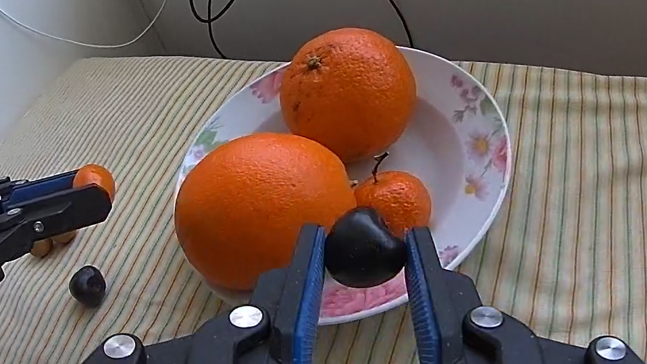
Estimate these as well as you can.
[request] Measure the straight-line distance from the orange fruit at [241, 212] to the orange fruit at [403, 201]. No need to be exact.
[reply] 7 centimetres.
